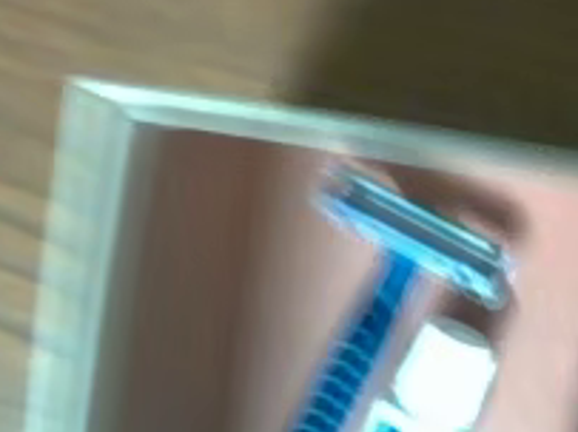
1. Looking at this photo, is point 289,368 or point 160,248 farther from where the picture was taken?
point 289,368
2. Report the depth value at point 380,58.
21.6 centimetres
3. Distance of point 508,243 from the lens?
20.9 centimetres
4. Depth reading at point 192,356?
19.1 centimetres
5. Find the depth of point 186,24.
22.6 centimetres
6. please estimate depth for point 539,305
20.8 centimetres
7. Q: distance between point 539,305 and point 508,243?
1.6 centimetres
